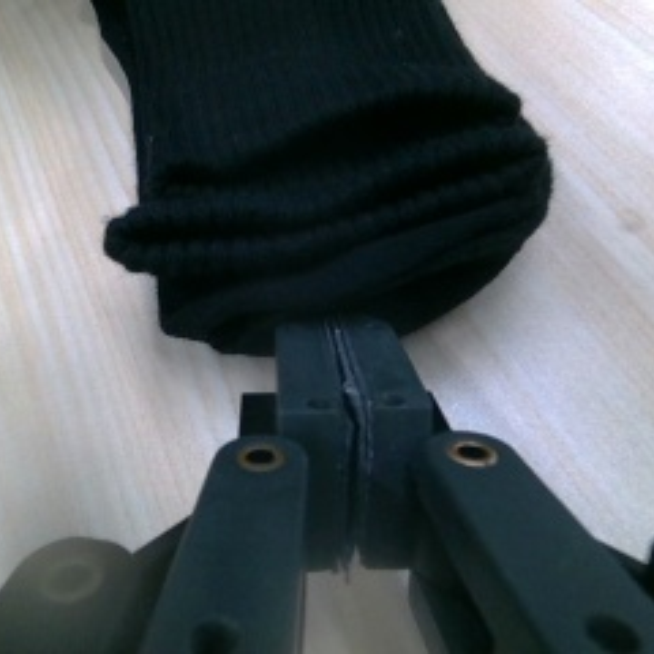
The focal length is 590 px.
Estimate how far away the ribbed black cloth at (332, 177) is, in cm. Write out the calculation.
Real size ≈ 7.4 cm
Opposite edges: (140, 177), (549, 177)
Size in pixels = 549 − 140 = 409 px
Distance from the camera = focal length × real size / size in pixels = 590 × 7.4 / 409 = 10.7 cm
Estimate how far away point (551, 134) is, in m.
0.140
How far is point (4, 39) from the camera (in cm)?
19.0
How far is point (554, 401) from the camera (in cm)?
11.0
